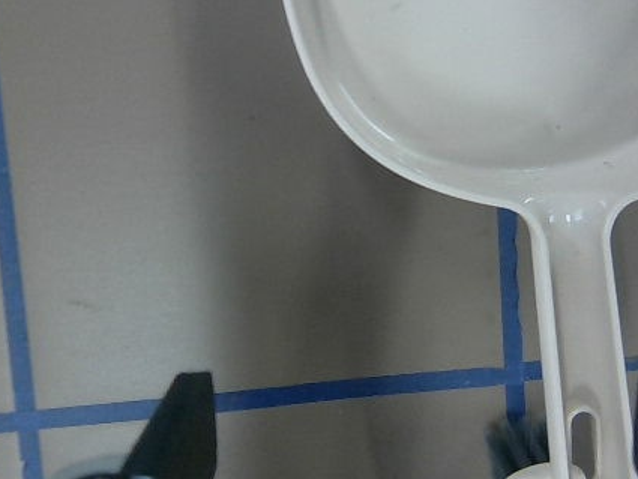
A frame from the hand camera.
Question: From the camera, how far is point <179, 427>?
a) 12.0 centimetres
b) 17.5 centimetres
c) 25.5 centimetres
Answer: a

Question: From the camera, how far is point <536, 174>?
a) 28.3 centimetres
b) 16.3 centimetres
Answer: a

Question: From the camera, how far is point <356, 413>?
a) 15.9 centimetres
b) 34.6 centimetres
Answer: b

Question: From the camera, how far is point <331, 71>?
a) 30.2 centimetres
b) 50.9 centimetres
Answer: a

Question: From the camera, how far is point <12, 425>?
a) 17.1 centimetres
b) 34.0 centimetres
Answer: b

